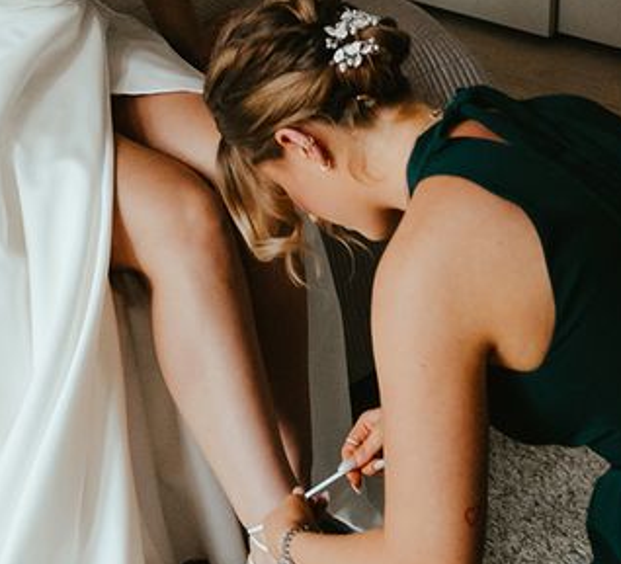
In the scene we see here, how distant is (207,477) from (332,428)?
0.71 feet

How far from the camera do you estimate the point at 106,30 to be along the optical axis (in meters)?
2.05

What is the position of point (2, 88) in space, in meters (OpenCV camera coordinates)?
(-0.36, -0.23, 1.83)

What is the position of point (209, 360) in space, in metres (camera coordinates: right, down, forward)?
(-0.11, 0.09, 1.78)

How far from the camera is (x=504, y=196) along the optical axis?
4.07ft

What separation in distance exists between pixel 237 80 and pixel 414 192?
0.71 feet

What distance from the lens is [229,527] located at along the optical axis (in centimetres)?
198

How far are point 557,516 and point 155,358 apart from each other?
61 cm

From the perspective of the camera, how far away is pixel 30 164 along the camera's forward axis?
1785mm

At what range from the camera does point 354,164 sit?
4.64 feet

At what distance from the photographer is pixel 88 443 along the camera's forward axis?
1731 millimetres

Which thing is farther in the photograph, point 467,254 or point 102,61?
point 102,61

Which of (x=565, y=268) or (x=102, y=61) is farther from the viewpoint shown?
(x=102, y=61)

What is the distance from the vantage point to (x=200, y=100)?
1.99m

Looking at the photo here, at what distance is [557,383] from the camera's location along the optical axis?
1.28 metres

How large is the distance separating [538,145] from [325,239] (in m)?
0.79

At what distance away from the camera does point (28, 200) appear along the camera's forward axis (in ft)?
5.79

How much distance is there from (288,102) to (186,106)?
62 cm

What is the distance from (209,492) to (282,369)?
174 millimetres

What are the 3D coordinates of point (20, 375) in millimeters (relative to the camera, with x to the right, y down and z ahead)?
(-317, 102, 1728)
